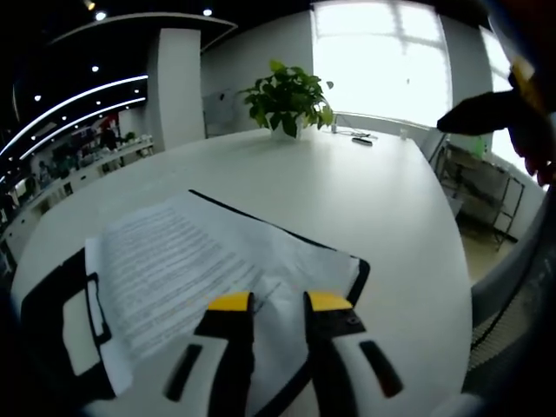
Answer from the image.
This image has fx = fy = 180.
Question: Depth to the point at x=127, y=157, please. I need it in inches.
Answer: Looks like 124.6 in.

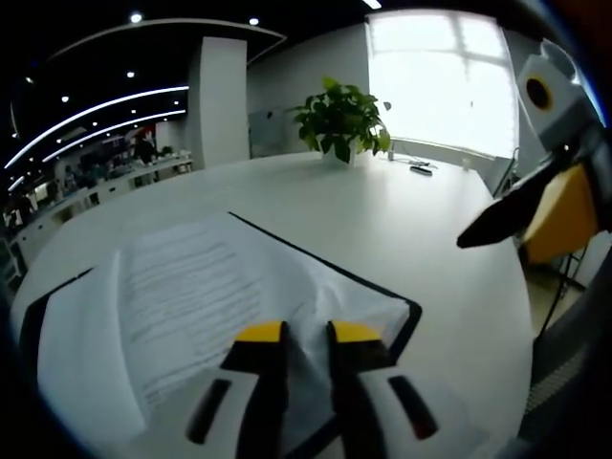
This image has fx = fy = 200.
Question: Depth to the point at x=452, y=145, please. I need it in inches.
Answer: Looks like 63.2 in.

